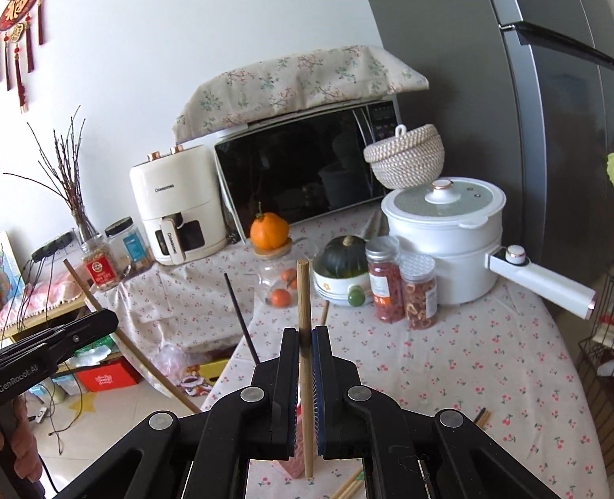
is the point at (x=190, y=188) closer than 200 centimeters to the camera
yes
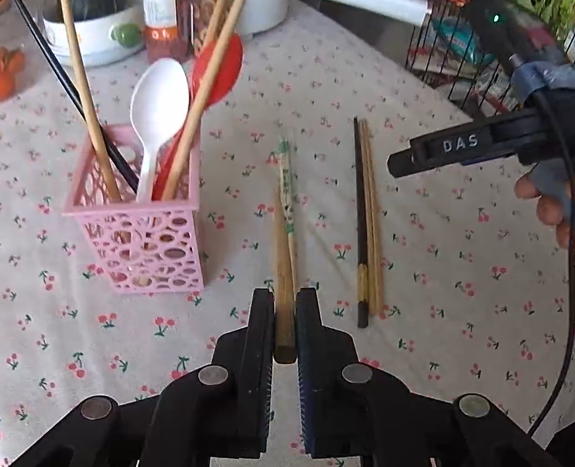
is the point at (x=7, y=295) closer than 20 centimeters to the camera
no
